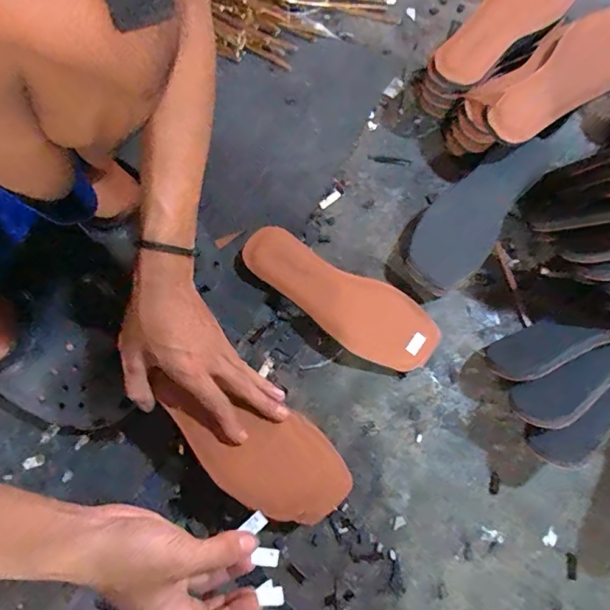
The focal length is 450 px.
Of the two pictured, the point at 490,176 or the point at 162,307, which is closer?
the point at 162,307

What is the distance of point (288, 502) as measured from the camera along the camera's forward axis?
42.7 centimetres

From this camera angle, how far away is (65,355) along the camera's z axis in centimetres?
46.5

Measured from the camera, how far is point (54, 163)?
344 mm

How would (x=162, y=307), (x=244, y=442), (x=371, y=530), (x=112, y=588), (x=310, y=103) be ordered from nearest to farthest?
(x=112, y=588)
(x=162, y=307)
(x=244, y=442)
(x=371, y=530)
(x=310, y=103)

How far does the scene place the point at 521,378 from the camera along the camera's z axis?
457 millimetres

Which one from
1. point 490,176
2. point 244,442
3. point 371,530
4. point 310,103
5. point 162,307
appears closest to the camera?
point 162,307

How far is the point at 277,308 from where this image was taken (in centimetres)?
53.3

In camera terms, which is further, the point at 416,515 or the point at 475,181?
the point at 475,181

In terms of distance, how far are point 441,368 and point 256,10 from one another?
1.823ft

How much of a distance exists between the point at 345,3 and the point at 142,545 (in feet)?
2.435

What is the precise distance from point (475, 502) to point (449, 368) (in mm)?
143

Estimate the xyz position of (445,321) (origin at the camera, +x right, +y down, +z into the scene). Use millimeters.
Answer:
(166, 20, 529)

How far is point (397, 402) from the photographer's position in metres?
0.500

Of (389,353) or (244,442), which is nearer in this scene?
(244,442)

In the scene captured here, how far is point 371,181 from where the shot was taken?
0.592 m

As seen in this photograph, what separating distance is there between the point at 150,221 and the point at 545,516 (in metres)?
0.484

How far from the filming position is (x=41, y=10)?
0.568ft

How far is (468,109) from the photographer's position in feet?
1.806

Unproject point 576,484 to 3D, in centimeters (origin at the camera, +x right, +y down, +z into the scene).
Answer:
(28.4, 18.8, 46.7)

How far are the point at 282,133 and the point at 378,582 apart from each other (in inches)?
21.33

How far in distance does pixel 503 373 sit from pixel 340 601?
285 millimetres

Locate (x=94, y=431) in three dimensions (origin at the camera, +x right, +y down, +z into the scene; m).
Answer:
(-0.224, 0.134, 0.474)
